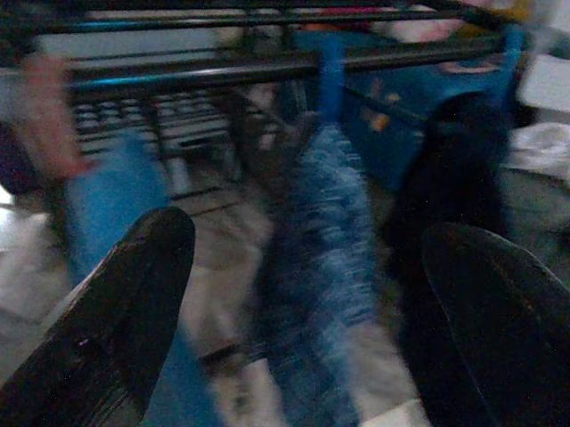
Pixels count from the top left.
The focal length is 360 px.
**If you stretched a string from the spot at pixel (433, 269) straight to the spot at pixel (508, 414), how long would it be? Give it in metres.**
0.038 m

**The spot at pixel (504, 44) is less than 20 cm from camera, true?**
no

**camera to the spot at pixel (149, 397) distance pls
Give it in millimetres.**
76 mm

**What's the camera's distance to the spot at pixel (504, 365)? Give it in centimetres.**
7.2 cm

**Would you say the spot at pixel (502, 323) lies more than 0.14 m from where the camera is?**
no

